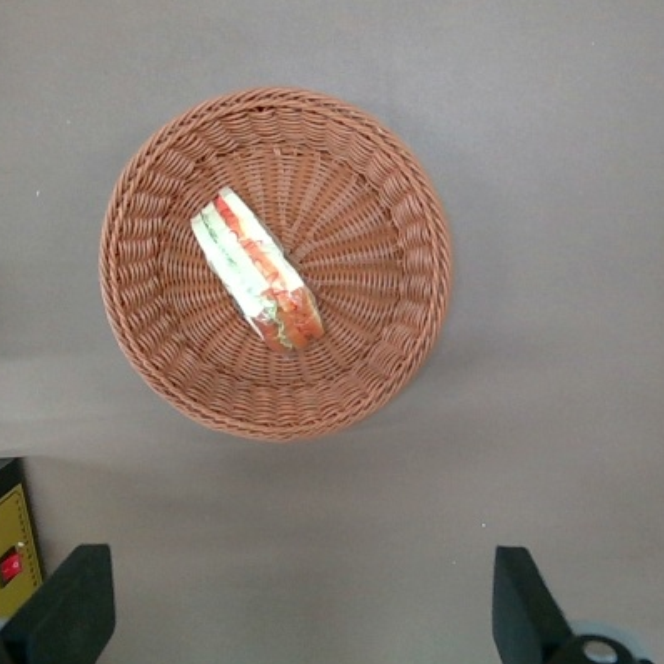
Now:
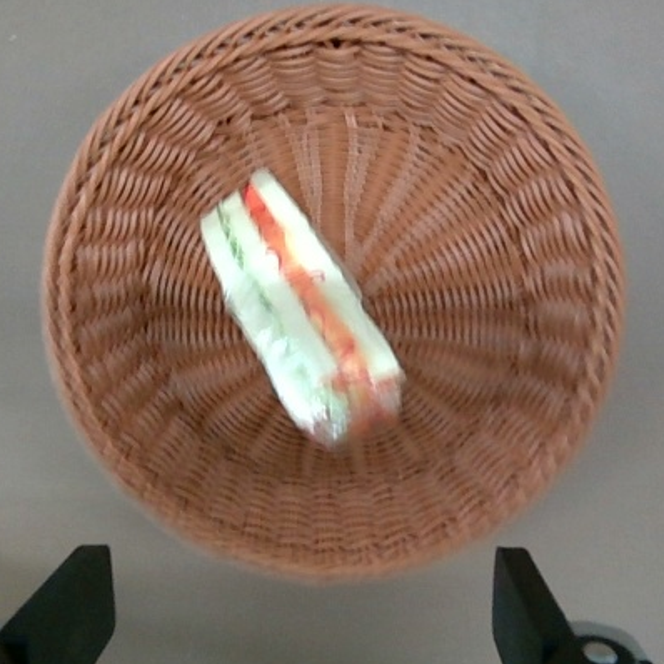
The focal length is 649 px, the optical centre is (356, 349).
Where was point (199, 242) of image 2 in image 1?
[191, 235]
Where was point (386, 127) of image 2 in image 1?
[299, 154]
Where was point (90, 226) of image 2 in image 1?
[125, 229]
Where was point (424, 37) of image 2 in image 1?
[310, 100]
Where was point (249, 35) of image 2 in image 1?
[209, 109]
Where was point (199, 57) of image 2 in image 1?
[181, 124]
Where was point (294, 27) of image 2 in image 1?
[234, 102]
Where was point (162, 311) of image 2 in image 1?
[172, 281]
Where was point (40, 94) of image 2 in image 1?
[87, 154]
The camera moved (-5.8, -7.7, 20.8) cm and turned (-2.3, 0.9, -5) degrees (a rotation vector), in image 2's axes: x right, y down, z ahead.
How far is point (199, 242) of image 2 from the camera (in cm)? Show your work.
Match in image 1: (191, 235)
Lens distortion: small
With the camera's turn undone = (191, 235) rotated by (2.3, -0.9, 5) degrees = (191, 193)
Disparity in y = 193 - 242 = -49 px
Pixels from centre = 193 - 349 = -156 px
Depth = (focal length × move down - pixels from centre × move ahead) / disparity = (649 × (-7.7) - (-156) × 20.8) / (-49) = (-4997.3 - (-3244.8)) / (-49) = -1752.5 / (-49) = 35.8 cm
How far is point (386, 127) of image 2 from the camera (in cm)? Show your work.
Match in image 1: (299, 154)
Lens distortion: small
With the camera's turn undone = (299, 154) rotated by (2.3, -0.9, 5) degrees = (307, 120)
Disparity in x = 307 - 386 = -79 px
Pixels from centre = 307 - 356 = -49 px
Depth = (focal length × move right - pixels from centre × move ahead) / disparity = (649 × (-5.8) - (-49) × 20.8) / (-79) = (-3764.2 - (-1019.2)) / (-79) = -2745 / (-79) = 34.7 cm
